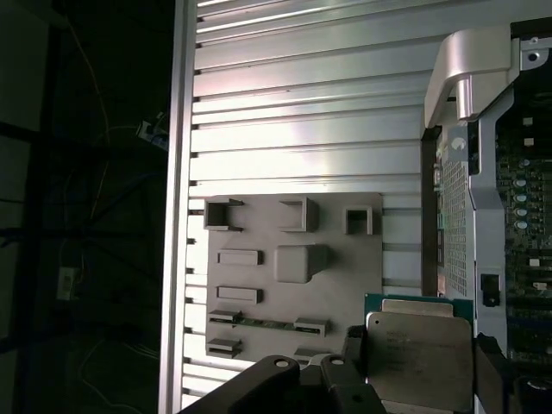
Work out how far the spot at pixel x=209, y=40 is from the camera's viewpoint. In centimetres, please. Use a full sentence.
In this image, the depth of the spot at pixel x=209, y=40 is roughly 45.6 cm.

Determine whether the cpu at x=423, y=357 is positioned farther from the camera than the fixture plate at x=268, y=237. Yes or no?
no

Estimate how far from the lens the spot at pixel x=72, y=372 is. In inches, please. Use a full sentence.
The spot at pixel x=72, y=372 is at a depth of 60.1 in.

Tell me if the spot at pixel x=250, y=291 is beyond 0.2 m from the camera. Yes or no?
yes

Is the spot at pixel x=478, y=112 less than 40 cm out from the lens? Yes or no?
yes

